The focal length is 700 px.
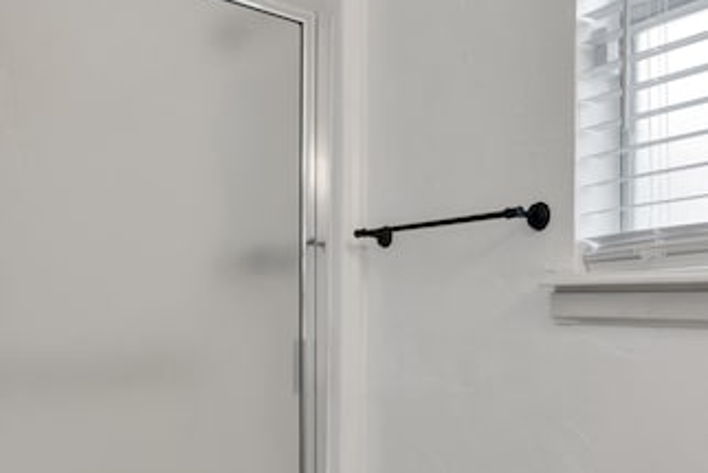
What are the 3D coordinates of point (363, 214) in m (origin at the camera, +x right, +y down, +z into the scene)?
(0.02, -0.04, 1.38)

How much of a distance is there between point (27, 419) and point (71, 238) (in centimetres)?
29

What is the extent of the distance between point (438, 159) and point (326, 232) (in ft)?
1.04

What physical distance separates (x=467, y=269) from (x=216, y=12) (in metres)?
0.65

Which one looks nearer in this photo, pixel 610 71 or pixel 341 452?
pixel 610 71

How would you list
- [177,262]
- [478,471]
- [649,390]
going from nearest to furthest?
[649,390] < [478,471] < [177,262]

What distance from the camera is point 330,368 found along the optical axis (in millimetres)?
1376

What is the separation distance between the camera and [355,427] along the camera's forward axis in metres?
1.35

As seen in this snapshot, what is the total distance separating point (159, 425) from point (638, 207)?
2.86ft

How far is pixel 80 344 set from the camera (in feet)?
3.86

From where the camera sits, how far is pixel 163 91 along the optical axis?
4.17 ft

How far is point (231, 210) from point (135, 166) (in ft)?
0.59

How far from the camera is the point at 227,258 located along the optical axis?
132 centimetres

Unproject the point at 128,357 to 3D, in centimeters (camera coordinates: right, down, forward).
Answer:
(-37, 21, 122)

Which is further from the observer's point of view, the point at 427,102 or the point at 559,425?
the point at 427,102

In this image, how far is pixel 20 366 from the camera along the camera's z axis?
3.72 feet

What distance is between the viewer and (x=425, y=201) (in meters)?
1.23

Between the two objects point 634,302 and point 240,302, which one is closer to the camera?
point 634,302

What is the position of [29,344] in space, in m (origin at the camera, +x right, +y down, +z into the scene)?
(-0.49, 0.17, 1.14)

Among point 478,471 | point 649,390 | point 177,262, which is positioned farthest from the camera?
point 177,262

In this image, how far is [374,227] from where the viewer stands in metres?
1.36

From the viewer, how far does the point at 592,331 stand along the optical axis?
35.1 inches

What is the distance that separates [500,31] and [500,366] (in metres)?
0.52
